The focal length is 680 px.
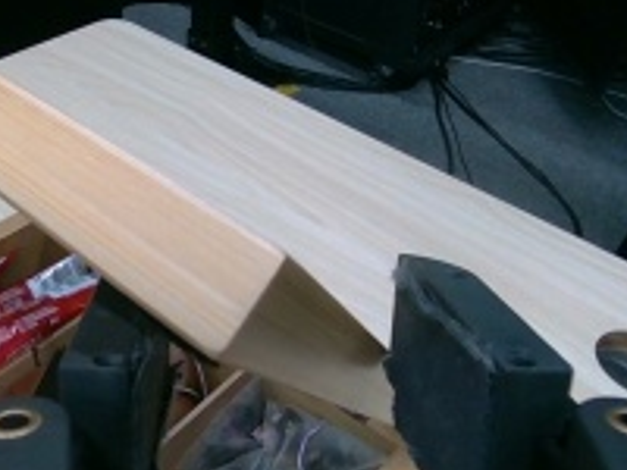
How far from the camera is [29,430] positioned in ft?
0.201

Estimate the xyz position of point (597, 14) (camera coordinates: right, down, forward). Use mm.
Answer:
(680, -536, 1781)

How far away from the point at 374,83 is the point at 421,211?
1.427 meters

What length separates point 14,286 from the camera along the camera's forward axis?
306mm

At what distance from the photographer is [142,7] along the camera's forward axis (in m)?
1.898

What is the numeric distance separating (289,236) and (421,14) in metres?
1.430

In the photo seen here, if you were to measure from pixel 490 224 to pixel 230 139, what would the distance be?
20.4 centimetres

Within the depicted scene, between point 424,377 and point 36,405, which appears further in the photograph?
point 424,377

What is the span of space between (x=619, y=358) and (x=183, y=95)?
380mm

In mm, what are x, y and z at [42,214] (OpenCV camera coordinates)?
(-30, -2, 72)

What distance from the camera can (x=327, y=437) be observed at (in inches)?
10.72

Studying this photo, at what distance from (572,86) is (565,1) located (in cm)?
23.4

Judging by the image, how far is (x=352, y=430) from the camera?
0.273m

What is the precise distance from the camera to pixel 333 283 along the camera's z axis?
1.421 feet

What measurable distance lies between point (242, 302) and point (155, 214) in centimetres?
1.4

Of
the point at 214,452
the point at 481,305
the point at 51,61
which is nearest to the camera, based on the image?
the point at 481,305

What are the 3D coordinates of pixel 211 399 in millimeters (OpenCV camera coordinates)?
(-41, 66, 267)

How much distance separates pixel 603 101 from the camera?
1977mm

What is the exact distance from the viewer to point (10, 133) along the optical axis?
0.079 meters

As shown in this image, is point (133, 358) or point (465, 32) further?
point (465, 32)

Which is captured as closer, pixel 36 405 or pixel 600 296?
pixel 36 405

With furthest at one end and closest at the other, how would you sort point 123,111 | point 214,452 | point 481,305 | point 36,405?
point 123,111
point 214,452
point 481,305
point 36,405

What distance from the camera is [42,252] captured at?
343 mm
